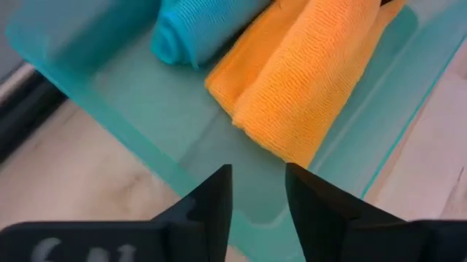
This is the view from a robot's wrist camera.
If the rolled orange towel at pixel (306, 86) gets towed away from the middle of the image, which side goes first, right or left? right
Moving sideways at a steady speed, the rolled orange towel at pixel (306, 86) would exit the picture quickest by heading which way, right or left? right
